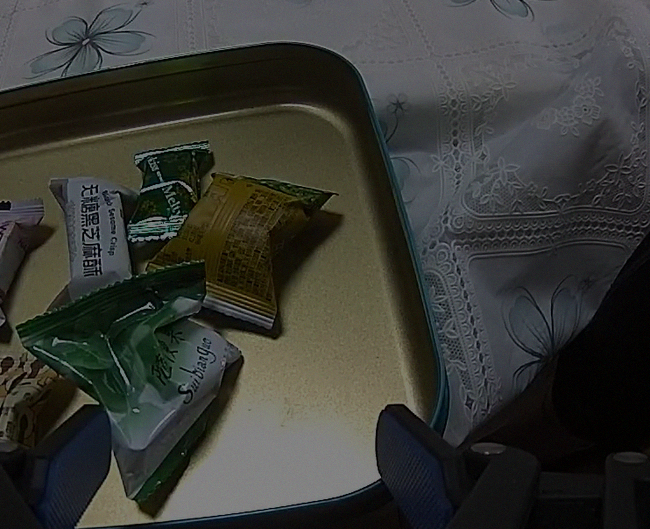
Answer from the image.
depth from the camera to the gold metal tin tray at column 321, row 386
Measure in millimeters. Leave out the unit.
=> 221
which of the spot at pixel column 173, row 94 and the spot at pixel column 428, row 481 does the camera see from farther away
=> spot at pixel column 173, row 94
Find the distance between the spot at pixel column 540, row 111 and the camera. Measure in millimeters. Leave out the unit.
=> 318
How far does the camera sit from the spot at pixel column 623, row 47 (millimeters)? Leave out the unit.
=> 300
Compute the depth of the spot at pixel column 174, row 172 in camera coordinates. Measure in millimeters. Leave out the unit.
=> 264
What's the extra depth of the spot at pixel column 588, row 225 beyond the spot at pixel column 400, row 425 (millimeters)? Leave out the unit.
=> 178
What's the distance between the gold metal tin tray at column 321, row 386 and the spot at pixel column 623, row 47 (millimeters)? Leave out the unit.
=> 232
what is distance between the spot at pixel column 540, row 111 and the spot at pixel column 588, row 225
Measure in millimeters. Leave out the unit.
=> 66
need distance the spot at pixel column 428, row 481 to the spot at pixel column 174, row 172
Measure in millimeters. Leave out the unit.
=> 196
